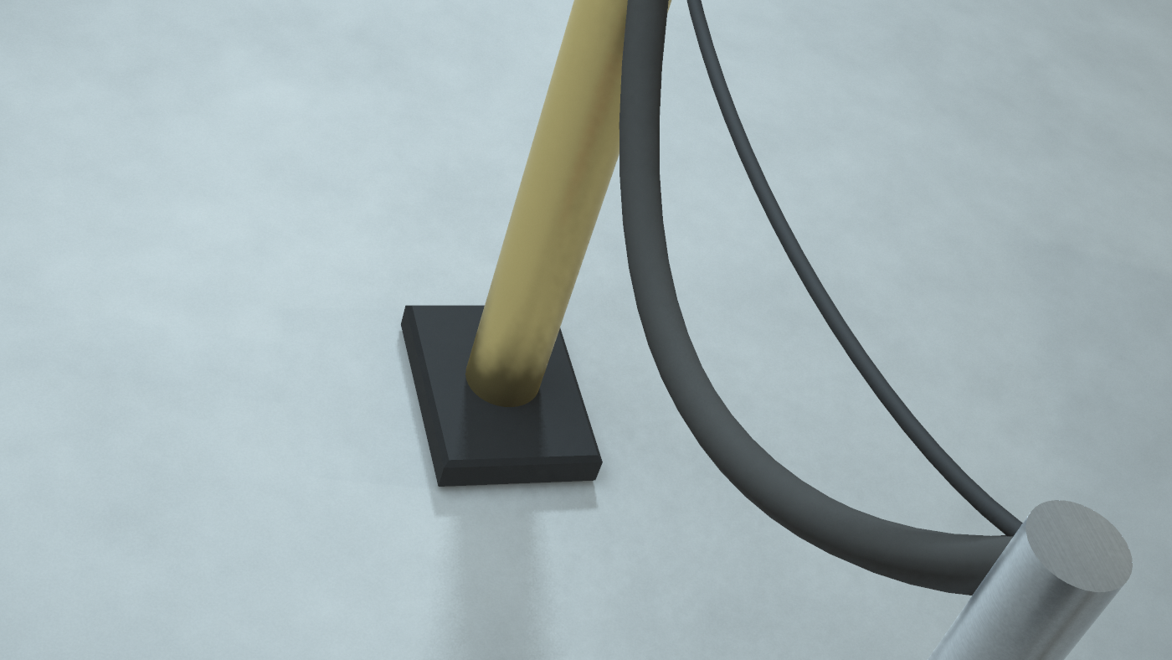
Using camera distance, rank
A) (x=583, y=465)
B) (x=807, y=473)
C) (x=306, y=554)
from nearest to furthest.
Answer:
1. (x=306, y=554)
2. (x=583, y=465)
3. (x=807, y=473)

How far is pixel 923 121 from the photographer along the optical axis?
87.2 cm

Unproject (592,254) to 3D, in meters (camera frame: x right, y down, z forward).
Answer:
(0.003, -0.033, 0.735)

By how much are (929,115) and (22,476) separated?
0.505 meters

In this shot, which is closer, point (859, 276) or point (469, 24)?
point (859, 276)

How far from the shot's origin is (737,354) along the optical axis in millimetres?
713

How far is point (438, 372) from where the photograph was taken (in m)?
0.643

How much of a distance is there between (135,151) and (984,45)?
0.481 metres

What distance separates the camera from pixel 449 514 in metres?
0.615

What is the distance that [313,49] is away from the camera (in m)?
0.786

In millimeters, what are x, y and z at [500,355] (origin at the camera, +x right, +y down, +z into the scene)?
(-32, 9, 621)

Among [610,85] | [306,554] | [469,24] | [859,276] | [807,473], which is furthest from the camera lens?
[469,24]

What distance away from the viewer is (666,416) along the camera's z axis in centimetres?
67.8

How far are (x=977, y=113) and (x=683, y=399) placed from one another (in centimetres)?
47.7

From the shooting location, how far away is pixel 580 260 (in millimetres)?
594

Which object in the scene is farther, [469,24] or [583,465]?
[469,24]

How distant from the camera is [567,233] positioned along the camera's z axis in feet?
1.892

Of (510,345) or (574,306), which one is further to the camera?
(574,306)

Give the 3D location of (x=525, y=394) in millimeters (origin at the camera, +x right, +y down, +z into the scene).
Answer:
(-23, 25, 637)

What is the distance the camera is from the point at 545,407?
64.4 centimetres

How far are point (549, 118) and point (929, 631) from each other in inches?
9.69

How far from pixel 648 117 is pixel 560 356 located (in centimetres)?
17.6

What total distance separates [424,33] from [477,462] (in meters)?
0.281
